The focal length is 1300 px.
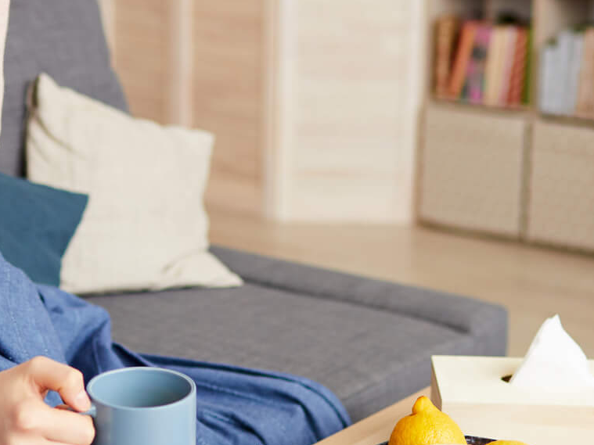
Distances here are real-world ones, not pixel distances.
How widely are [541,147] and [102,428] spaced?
3.12 m

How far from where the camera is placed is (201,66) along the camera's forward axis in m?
4.38

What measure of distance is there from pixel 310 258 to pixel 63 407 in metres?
2.77

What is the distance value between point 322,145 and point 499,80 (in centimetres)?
61

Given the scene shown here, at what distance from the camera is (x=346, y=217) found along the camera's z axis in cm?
430

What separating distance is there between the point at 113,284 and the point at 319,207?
2.27 m

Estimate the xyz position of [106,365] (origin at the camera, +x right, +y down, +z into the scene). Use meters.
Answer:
(-0.22, 0.16, 1.48)

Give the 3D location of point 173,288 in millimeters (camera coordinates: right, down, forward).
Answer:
(-200, 107, 2115)

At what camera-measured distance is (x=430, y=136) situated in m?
4.22

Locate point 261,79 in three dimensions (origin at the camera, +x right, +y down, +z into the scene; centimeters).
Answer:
(-12, -47, 423)

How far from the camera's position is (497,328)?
6.76ft

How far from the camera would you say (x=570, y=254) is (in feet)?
13.2

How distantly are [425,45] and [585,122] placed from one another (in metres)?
0.58

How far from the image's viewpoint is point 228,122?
435cm

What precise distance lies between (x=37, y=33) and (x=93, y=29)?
146 millimetres

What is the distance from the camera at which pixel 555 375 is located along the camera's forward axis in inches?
53.6

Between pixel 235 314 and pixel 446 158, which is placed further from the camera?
pixel 446 158

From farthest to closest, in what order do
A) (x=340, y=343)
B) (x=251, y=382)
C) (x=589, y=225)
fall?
1. (x=589, y=225)
2. (x=340, y=343)
3. (x=251, y=382)

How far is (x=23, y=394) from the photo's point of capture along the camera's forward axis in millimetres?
1070

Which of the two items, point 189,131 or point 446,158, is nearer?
point 189,131

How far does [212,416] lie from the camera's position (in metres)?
1.54

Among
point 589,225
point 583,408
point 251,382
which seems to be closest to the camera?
point 583,408

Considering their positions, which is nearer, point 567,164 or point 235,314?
point 235,314
